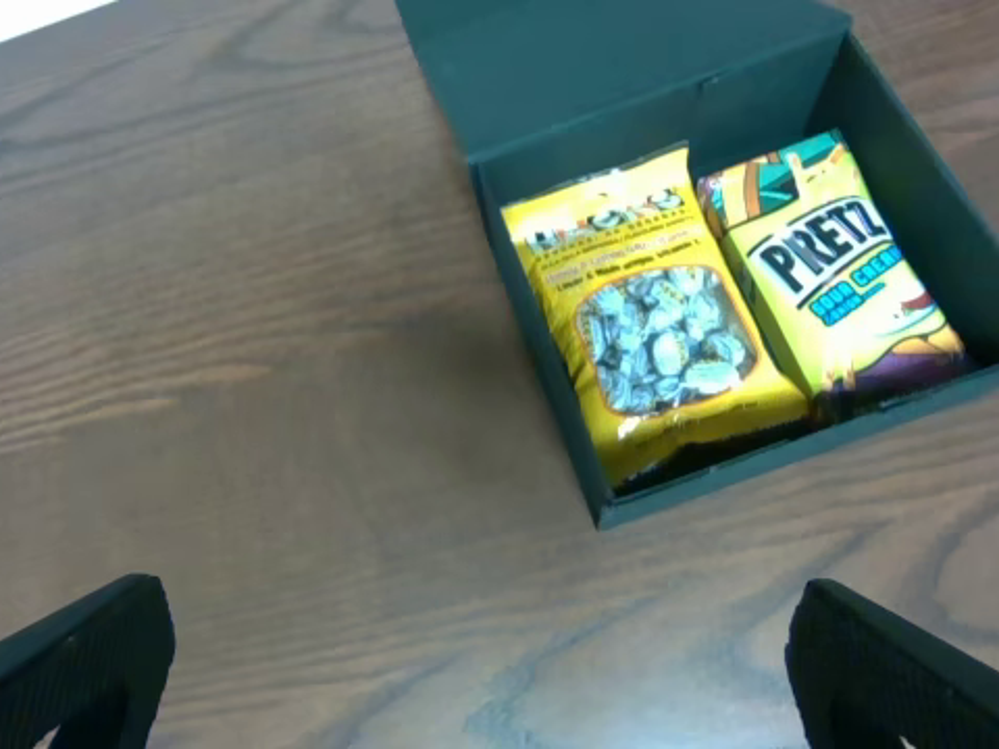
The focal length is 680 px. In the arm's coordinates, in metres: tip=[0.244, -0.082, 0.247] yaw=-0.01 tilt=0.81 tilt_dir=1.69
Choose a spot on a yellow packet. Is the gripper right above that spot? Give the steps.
Yellow packet: at (679, 381)
Spot straight below the gripper: (542, 620)
Error right in the picture ≈ 0.072 m
Error up in the picture ≈ 0.112 m
Picture right, in the arm's axes = (cos(yaw), sin(yaw)) = (cos(-0.01), sin(-0.01)) = (1.000, -0.010)
Picture up, in the arm's axes = (-sin(yaw), cos(yaw)) = (0.010, 1.000)
Move = error right × picture right + error up × picture up = 0.072 × (1.000, -0.010) + 0.112 × (0.010, 1.000) = (0.073, 0.111) m
Goal = tip + move = (0.244, -0.082) + (0.073, 0.111) = (0.317, 0.029) m
Length of the move = √(0.073² + 0.111²) = 0.133 m
Lined up (within 0.02 m)? 0.133 ≥ 0.02, so no
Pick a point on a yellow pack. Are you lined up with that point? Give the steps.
Yellow pack: at (864, 340)
Spot straight below the gripper: (542, 620)
Error right in the picture ≈ 0.158 m
Error up in the picture ≈ 0.126 m
Picture right, in the arm's axes = (cos(yaw), sin(yaw)) = (cos(-0.01), sin(-0.01)) = (1.000, -0.010)
Picture up, in the arm's axes = (-sin(yaw), cos(yaw)) = (0.010, 1.000)
Move = error right × picture right + error up × picture up = 0.158 × (1.000, -0.010) + 0.126 × (0.010, 1.000) = (0.159, 0.124) m
Goal = tip + move = (0.244, -0.082) + (0.159, 0.124) = (0.403, 0.042) m
Length of the move = √(0.159² + 0.124²) = 0.202 m
Lined up (within 0.02 m)? 0.202 ≥ 0.02, so no
